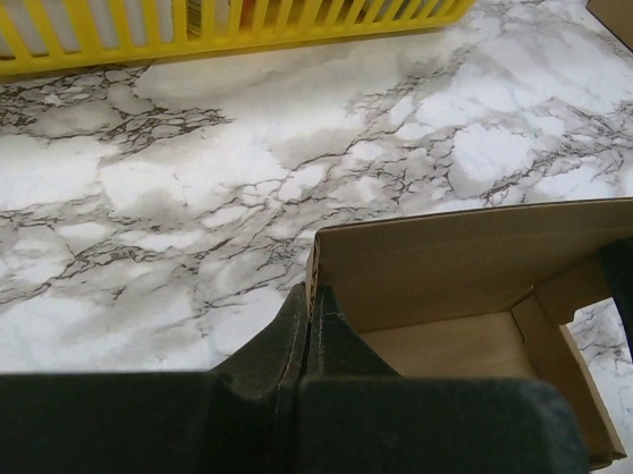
Estimate depth: the spot at pixel (23, 32). In centimeters, please. Return JSON.
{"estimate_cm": 20.7}
which is nearer, the spot at pixel (307, 84) or the spot at pixel (625, 33)
Return JSON.
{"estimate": "spot at pixel (307, 84)"}
between the spot at pixel (270, 24) and the spot at pixel (454, 318) which is further from camera
Return JSON.
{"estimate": "spot at pixel (270, 24)"}
i need the depth for the spot at pixel (65, 337)
In centimeters, please. Return JSON.
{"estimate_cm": 19.8}
If I'm looking through this camera, how far away is the spot at pixel (110, 370)? In centimeters, please. Return JSON.
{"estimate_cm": 20.4}
How far from the spot at pixel (65, 337) is the spot at pixel (307, 84)? In centimeters, please. Return JSON.
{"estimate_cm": 19.4}
Using depth, how far is the spot at pixel (23, 32) from the spot at pixel (270, 24)? In centimeters, please. Return JSON.
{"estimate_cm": 12.4}
